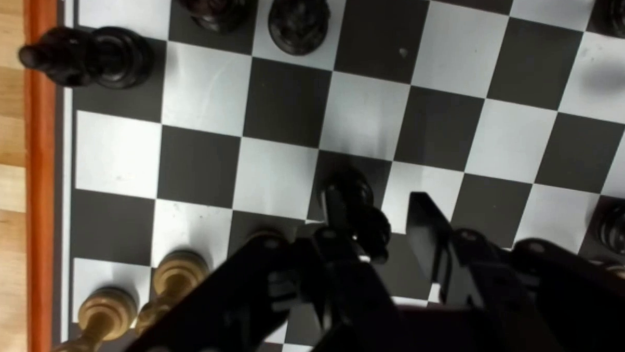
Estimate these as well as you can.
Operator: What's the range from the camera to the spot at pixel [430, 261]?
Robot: It's about 0.144 m away.
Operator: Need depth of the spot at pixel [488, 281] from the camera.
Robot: The camera is 0.096 m from the spot at pixel [488, 281].
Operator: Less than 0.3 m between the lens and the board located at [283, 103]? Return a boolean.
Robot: True
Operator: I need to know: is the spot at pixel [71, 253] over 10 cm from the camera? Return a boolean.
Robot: True
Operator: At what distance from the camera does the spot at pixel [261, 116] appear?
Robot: It's about 0.189 m away.
